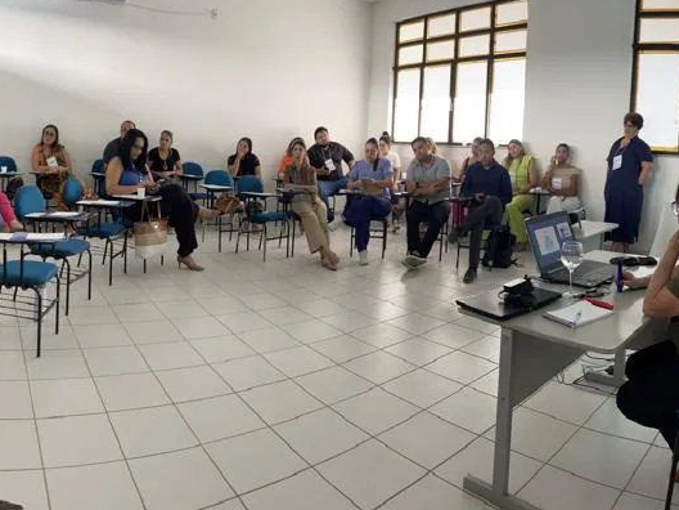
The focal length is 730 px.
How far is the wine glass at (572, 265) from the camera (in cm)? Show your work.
Edge pixels: (575, 240), (576, 294)
Physical span ≈ 21.4 cm
Span in pixels = √((576 − 575)² + (294 − 240)²) = 54 px
Distance from the camera = focal length × physical span / span in pixels = 730 × 21.4 / 54 = 289.3 cm
